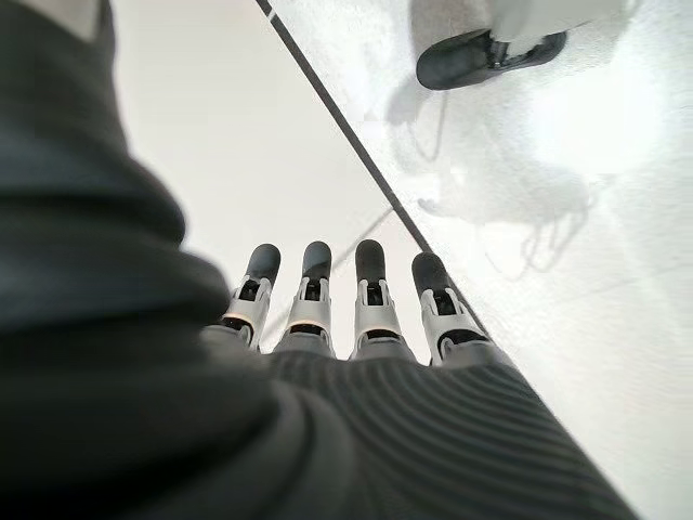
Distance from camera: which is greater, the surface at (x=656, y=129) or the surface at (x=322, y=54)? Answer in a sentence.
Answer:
Ranking the surface at (x=656, y=129) and the surface at (x=322, y=54) by depth, the farther comes out as the surface at (x=322, y=54).
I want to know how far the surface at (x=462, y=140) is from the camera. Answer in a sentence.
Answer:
The surface at (x=462, y=140) sits 52.9 centimetres from the camera.
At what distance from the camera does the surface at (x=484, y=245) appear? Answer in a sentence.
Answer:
As far as I can tell, the surface at (x=484, y=245) is 55.3 centimetres from the camera.
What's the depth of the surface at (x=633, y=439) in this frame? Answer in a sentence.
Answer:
Seen from the camera, the surface at (x=633, y=439) lies at a depth of 54.2 centimetres.
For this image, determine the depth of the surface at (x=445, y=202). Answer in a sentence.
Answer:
The surface at (x=445, y=202) lies at roughly 56.0 centimetres from the camera.
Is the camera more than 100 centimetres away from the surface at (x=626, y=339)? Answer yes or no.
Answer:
No.
